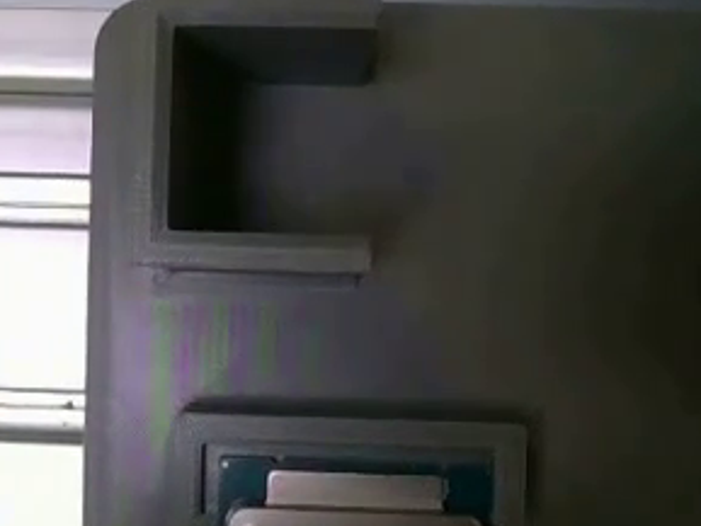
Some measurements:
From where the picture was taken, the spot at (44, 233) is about 7 inches away.
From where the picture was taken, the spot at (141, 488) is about 7 inches away.
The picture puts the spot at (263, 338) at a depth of 7 inches.
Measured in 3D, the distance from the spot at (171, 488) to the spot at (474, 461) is 2 inches.
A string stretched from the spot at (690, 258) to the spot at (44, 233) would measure 5 inches.
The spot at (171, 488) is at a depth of 6 inches.
